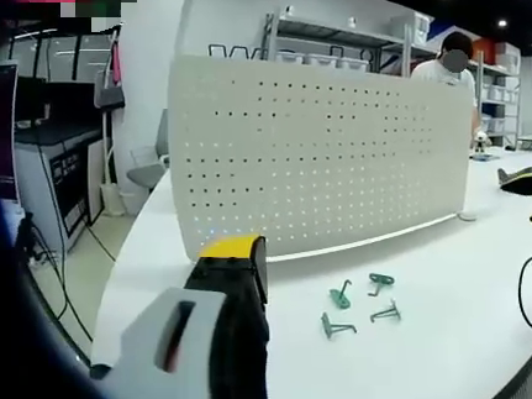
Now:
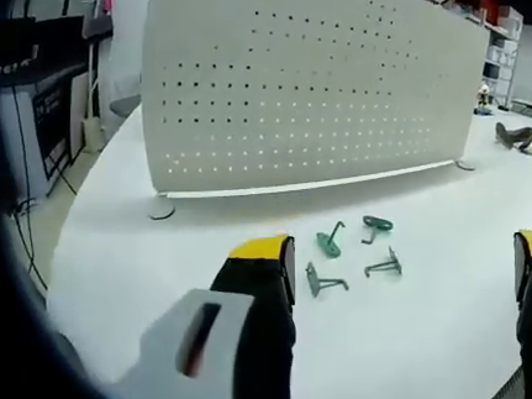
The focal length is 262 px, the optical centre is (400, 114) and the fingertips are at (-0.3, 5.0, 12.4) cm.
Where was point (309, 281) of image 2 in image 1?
[324, 327]
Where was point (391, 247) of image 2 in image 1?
[393, 298]
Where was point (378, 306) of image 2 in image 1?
[384, 349]
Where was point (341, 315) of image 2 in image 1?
[352, 356]
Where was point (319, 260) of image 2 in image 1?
[332, 310]
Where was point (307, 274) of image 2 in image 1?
[323, 322]
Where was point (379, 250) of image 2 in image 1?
[383, 300]
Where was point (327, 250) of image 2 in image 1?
[339, 302]
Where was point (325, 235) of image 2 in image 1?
[337, 291]
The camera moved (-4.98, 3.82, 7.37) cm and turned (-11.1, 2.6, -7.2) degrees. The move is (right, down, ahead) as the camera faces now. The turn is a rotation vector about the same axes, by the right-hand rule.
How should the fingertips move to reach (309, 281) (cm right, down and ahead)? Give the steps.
Match in image 1: (324, 327)
Lens distortion: too large to triangulate
Depth: about 23.0 cm
Right of the camera: about -9.9 cm
Down from the camera: about 18.3 cm
Offset = (right, down, depth) - fingertips = (-9.9, 18.3, 23.0) - (-0.3, 5.0, 12.4) = (-9.6, 13.3, 10.6) cm
Between the fingers? no
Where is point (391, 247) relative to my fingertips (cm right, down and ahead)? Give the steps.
Match in image 1: (393, 298)
Lens distortion: too large to triangulate
Depth: about 30.9 cm
Right of the camera: about -1.1 cm
Down from the camera: about 17.3 cm
Offset = (right, down, depth) - fingertips = (-1.1, 17.3, 30.9) - (-0.3, 5.0, 12.4) = (-0.8, 12.3, 18.5) cm
Between the fingers? no
